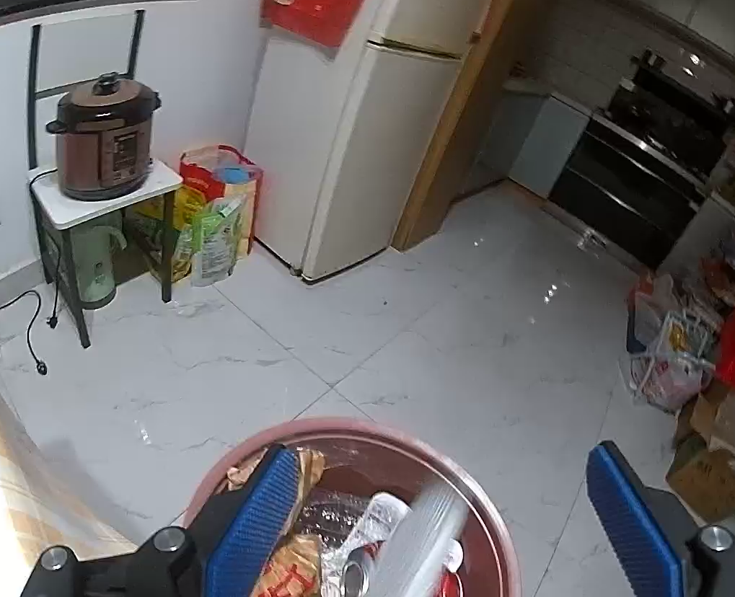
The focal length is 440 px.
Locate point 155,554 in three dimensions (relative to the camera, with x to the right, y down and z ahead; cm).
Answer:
(-4.5, 4.9, 7.0)

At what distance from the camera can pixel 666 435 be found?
145.2cm

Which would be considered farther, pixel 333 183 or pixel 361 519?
pixel 333 183

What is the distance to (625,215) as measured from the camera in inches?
98.54

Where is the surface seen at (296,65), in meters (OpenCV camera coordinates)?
(-0.250, -0.729, 1.257)

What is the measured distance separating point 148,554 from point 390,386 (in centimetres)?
129.0

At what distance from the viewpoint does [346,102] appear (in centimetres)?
118.7

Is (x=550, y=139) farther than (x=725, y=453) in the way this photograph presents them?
Yes

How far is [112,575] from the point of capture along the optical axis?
0.226ft

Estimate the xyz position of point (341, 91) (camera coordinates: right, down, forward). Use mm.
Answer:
(-93, -592, 1184)

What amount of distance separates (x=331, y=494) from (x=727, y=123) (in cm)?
327.1

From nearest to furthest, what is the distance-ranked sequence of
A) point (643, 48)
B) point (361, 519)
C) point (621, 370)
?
point (361, 519), point (621, 370), point (643, 48)

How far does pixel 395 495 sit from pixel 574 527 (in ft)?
3.282

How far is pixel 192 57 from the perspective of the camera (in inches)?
49.59

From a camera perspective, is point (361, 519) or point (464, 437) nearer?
point (361, 519)

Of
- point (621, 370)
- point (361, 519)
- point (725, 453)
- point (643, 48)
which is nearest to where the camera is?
point (361, 519)

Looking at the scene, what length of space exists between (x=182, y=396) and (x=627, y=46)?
10.919 ft

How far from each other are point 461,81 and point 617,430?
1417mm

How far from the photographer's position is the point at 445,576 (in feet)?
1.045

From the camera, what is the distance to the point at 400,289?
172.3 centimetres

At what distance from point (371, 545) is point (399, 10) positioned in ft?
3.896

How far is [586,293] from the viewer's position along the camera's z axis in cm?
213.9

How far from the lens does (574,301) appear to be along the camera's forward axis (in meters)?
2.043
